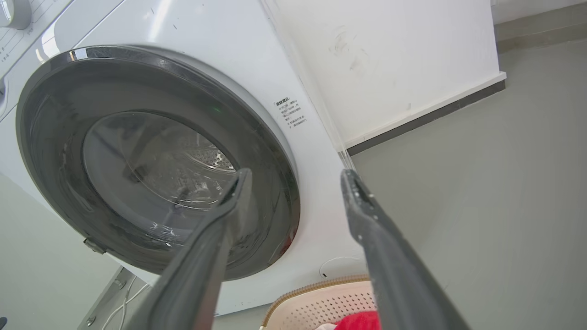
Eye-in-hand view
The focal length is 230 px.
Between the spot at (157, 268) and the spot at (154, 18), what's closest to the camera?
the spot at (154, 18)

Distance between the spot at (157, 268) and the spot at (526, 136) please
No need to be exact.
roughly 108 cm

Depth reading at the spot at (400, 107)? No need to be exact.
roughly 91 cm

